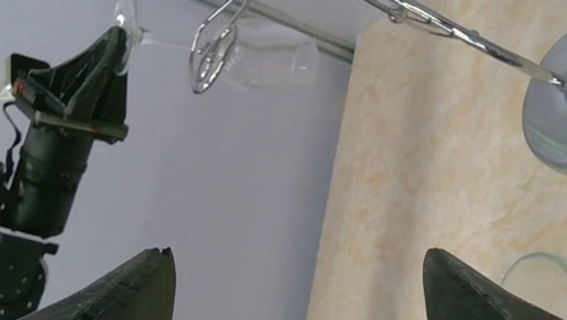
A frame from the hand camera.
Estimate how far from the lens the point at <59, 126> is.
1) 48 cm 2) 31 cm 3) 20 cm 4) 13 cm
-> 1) 48 cm
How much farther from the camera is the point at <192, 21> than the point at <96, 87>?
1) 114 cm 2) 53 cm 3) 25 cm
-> 2) 53 cm
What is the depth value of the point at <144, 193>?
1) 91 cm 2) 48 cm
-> 1) 91 cm
